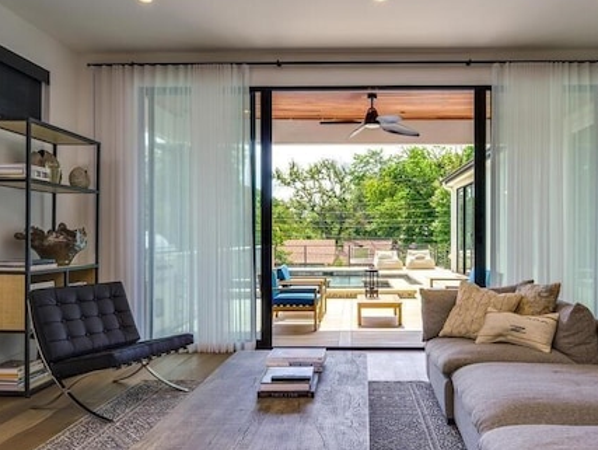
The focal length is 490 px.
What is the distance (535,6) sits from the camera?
361cm

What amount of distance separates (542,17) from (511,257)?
2083mm

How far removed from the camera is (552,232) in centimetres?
436

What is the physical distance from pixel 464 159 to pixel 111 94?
9153mm

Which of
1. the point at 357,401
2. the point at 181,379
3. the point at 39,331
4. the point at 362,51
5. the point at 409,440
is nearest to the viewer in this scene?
the point at 357,401

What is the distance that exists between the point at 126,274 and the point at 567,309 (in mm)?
3796

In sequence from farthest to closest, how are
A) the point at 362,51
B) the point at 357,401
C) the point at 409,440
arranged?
the point at 362,51, the point at 409,440, the point at 357,401

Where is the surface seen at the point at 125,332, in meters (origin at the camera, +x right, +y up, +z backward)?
(-1.31, -0.83, -3.87)

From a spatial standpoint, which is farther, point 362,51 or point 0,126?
point 362,51

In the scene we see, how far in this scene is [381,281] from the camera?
9195 millimetres

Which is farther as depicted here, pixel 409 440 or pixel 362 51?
pixel 362 51

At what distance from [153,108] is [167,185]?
2.50 ft

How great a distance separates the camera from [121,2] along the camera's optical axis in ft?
12.6

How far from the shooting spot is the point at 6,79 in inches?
161

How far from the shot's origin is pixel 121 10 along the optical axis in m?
3.99

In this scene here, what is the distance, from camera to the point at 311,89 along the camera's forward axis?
477 cm

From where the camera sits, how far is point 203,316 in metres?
4.71

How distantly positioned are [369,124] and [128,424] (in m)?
4.20

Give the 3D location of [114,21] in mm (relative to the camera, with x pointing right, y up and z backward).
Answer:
(-1500, 1670, -4216)

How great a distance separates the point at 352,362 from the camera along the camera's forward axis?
286 cm

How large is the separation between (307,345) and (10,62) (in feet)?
11.7

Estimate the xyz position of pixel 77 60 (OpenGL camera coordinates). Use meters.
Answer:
(-2.11, 1.58, -4.98)
